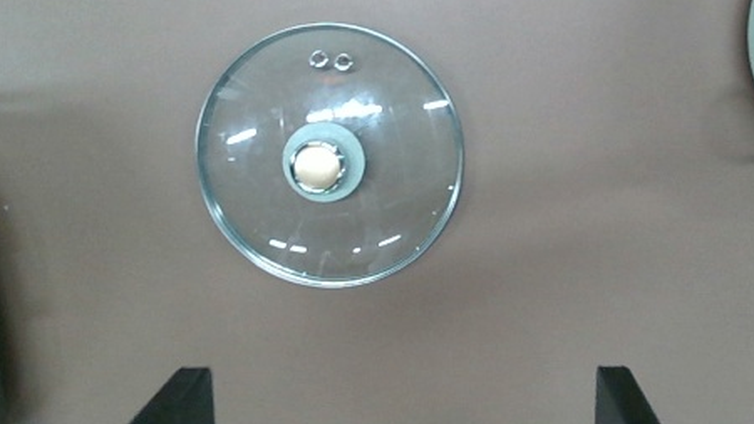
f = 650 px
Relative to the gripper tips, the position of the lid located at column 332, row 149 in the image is higher.
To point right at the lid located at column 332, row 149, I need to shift 8.7 centimeters left and 1.7 centimeters up.
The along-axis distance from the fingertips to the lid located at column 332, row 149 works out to 38.4 centimeters.
